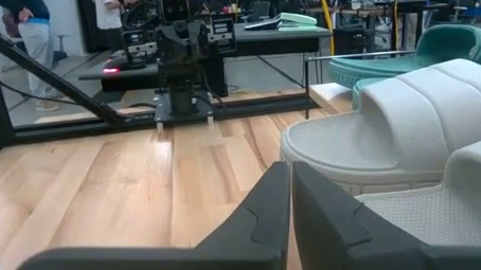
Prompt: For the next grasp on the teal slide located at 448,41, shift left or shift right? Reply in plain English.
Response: Horizontally, the teal slide located at 448,41 is offset from the gripper to the right.

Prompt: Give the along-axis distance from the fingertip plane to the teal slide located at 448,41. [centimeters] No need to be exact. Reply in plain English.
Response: Ignoring sideways offset, the teal slide located at 448,41 is ahead of the fingertips along the gripper's axis by 30cm.

